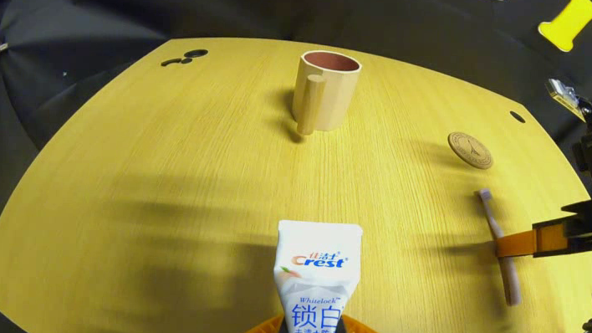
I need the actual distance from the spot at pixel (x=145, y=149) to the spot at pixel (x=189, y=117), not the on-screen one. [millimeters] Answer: My estimate is 80 millimeters.
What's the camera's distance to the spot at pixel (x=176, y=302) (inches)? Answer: Depth: 6.8 inches.
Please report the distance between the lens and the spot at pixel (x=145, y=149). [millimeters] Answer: Its depth is about 290 millimeters.
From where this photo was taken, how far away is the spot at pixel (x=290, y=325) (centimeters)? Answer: The depth is 11.0 centimeters.
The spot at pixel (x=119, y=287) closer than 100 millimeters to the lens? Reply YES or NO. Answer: NO.
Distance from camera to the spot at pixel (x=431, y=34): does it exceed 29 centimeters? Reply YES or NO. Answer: YES.
